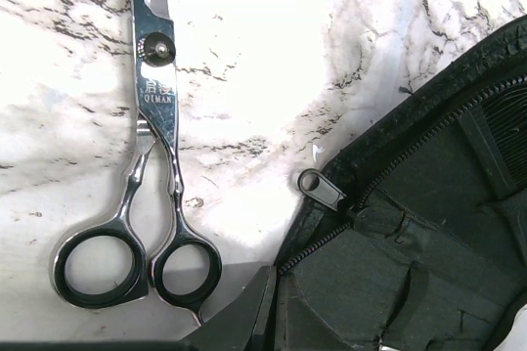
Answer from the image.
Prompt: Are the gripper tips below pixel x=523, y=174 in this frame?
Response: yes

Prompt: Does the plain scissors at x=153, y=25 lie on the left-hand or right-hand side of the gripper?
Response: left

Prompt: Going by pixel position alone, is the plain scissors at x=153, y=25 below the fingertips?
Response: no

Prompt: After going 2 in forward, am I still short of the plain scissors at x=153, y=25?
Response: no

